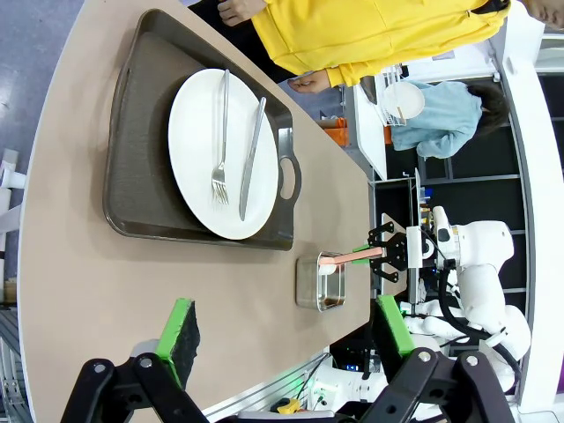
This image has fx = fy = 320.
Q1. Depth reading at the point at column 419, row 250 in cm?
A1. I'd say 53.6 centimeters.

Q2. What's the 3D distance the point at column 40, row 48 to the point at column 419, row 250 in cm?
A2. They're about 150.8 centimeters apart.

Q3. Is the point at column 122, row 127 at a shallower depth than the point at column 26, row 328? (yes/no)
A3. no

